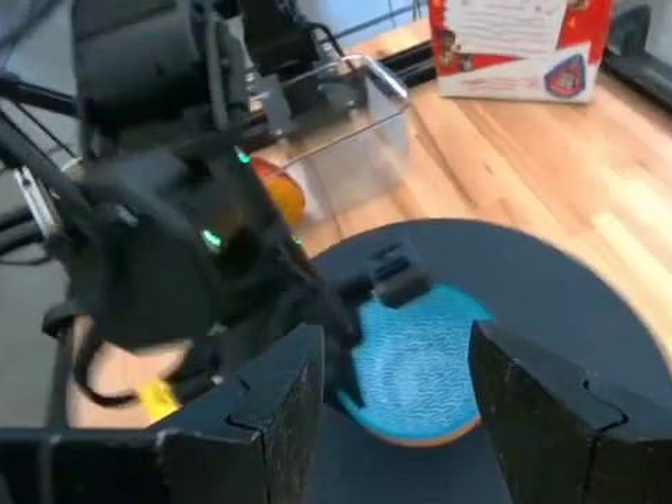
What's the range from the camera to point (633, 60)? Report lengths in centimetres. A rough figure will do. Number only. 55
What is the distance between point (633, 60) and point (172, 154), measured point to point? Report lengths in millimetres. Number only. 605
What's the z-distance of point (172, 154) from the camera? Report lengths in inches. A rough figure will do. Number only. 8
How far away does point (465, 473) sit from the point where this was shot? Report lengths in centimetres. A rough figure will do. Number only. 33
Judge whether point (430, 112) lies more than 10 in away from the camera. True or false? True
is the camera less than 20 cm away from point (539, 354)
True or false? True
